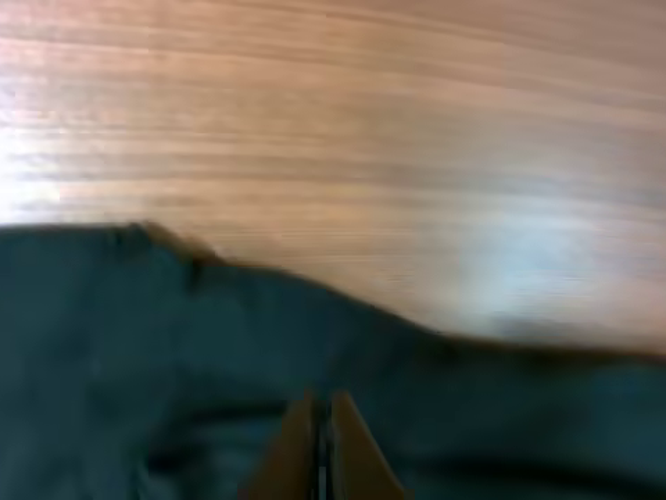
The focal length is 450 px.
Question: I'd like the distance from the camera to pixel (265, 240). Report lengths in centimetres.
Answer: 24.0 centimetres

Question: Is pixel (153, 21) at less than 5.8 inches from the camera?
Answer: No

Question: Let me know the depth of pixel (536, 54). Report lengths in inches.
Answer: 10.5 inches

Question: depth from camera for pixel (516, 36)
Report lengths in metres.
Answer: 0.261 metres

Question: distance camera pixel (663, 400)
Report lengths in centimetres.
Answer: 33.3 centimetres

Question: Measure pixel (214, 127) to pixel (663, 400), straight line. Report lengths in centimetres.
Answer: 36.6 centimetres

